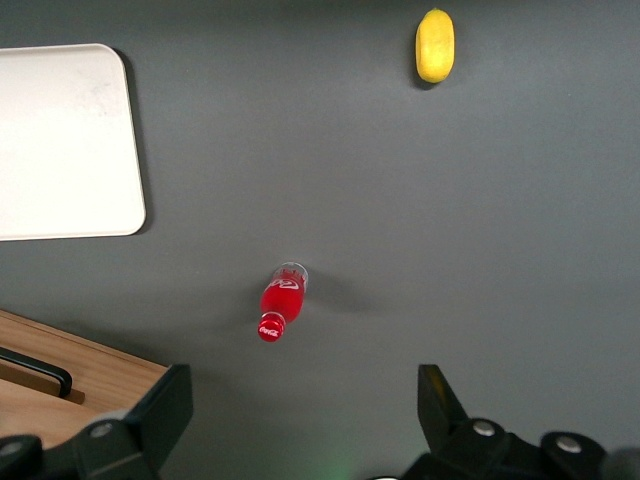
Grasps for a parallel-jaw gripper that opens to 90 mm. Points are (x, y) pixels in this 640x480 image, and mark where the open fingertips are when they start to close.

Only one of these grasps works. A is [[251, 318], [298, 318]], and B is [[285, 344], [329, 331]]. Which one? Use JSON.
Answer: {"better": "A", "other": "misses"}

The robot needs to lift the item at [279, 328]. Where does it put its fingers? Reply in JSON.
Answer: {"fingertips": [[254, 312], [294, 327]]}

